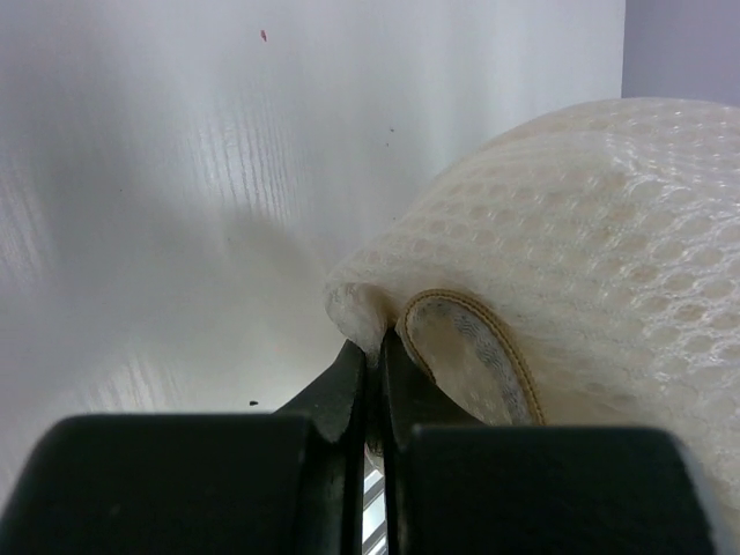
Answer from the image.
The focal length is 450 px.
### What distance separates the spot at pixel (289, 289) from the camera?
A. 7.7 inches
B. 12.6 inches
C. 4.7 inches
A

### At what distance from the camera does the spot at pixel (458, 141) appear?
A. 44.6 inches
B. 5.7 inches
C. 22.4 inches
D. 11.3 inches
D

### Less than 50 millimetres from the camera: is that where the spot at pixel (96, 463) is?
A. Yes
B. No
A

